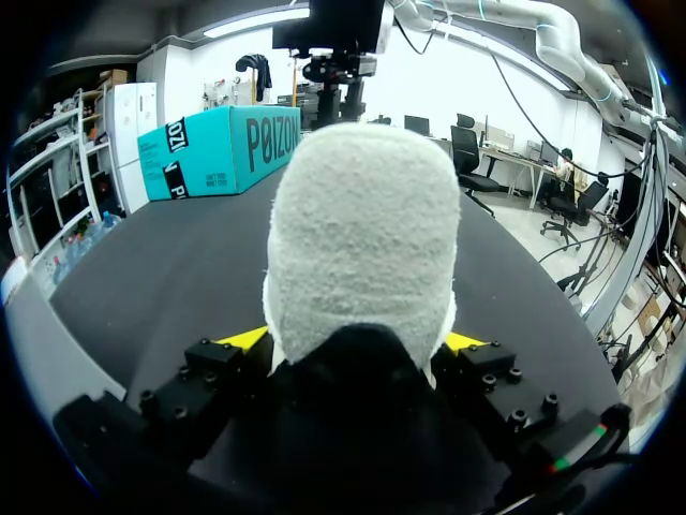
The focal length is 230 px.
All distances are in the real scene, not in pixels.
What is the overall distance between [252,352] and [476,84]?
12.387 ft

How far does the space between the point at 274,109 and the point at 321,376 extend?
21.26 inches

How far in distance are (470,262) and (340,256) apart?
196 millimetres

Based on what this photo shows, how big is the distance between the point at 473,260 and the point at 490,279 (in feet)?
0.10

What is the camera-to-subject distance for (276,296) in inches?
2.42

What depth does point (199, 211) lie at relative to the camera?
29.5cm

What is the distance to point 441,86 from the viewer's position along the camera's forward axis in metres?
2.28

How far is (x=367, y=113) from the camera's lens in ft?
8.45

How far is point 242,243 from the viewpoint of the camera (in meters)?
0.22

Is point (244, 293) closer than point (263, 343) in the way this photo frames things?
No

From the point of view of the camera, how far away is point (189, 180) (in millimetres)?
334

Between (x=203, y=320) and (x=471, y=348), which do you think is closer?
(x=471, y=348)

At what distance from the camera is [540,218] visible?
7.701 ft

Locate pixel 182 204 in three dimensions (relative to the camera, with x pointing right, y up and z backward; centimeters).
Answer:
(-30.5, 8.9, -32.9)

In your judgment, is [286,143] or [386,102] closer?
[286,143]

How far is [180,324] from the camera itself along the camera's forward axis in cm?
12.7

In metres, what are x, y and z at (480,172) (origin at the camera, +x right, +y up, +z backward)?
(1.882, 1.136, -2.662)

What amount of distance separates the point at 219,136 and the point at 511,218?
2925 millimetres

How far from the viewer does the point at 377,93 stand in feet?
7.92

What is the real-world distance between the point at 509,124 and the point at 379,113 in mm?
2148

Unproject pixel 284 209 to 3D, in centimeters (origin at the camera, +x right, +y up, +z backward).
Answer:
(-1.6, 1.1, -5.5)

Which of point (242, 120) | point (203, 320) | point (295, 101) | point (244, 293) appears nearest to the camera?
point (203, 320)

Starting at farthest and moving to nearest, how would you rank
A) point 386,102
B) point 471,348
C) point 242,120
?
point 386,102
point 242,120
point 471,348
